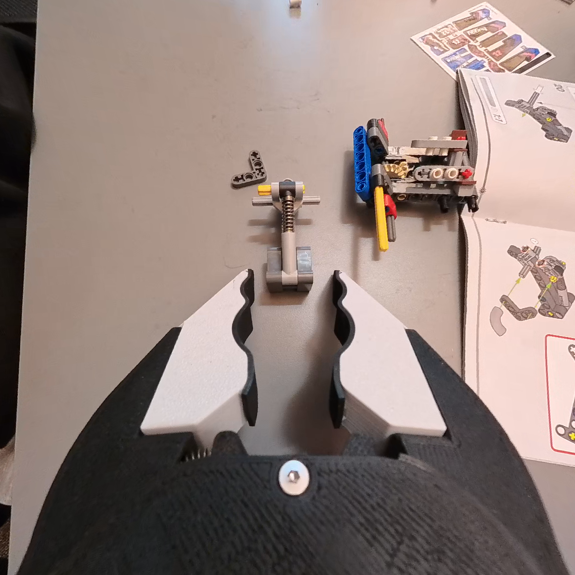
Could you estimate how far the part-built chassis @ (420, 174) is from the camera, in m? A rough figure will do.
0.15 meters
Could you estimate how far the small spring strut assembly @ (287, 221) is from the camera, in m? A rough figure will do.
0.14 meters
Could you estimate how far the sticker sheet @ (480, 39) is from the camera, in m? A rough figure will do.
0.22 meters
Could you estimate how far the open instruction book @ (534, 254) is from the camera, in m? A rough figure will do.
0.15 meters
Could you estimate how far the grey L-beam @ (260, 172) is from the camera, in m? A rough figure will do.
0.18 meters
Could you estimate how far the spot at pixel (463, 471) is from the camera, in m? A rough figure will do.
0.05 meters
